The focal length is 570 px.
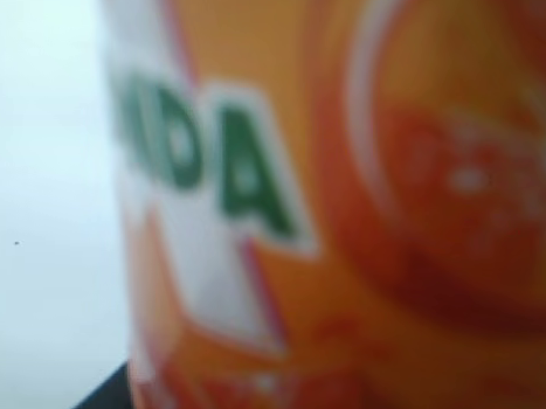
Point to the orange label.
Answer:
[400,220]

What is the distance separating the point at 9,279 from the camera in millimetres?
228

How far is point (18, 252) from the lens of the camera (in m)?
0.24

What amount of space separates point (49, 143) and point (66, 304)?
115mm

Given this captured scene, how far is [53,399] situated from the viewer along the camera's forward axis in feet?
0.62

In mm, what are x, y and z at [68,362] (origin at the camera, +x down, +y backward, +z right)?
(53, -199, -68)

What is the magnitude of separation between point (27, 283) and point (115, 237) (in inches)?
1.51

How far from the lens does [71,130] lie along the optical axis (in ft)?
1.03

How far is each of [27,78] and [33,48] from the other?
43mm

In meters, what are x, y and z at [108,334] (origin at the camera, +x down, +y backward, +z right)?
(0.046, -0.209, -0.058)

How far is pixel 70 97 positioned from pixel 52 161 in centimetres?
6.5

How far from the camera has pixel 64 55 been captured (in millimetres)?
383

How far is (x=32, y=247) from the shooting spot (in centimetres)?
24.2

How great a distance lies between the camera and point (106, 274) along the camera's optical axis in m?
0.23

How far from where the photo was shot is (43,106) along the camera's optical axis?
33.1 cm
